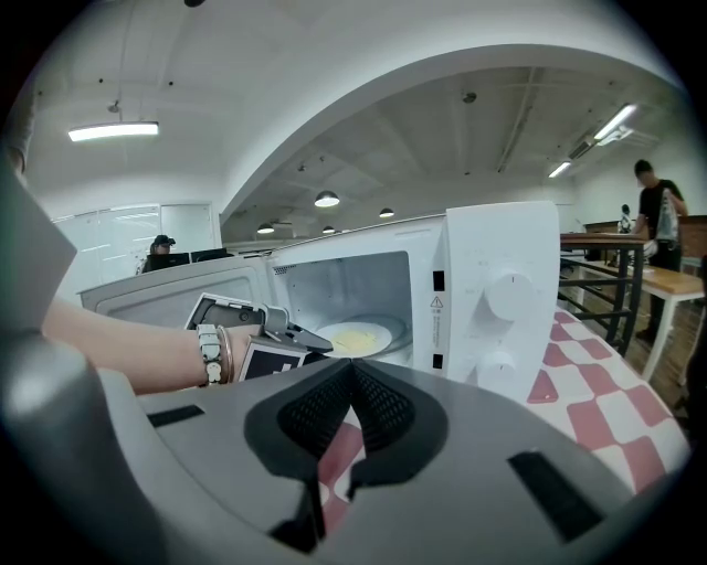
Would the spot at column 418, row 163 be farther from the viewpoint than the spot at column 453, row 374? (Y/N)
Answer:
Y
Distance of the spot at column 328, row 380 from the lens?
Answer:
roughly 7.9 cm
Give me the difference in range between the spot at column 271, row 285 and the spot at column 450, row 231, the first being farther.
Answer:
roughly 20.2 cm
Between the spot at column 363, row 181 and the spot at column 245, row 164, which is further from where the shot was taken?
Answer:
the spot at column 363, row 181
Taking depth into account, what's the distance between the spot at column 418, row 163 and the spot at column 328, row 380?
Answer:
roughly 464.5 cm
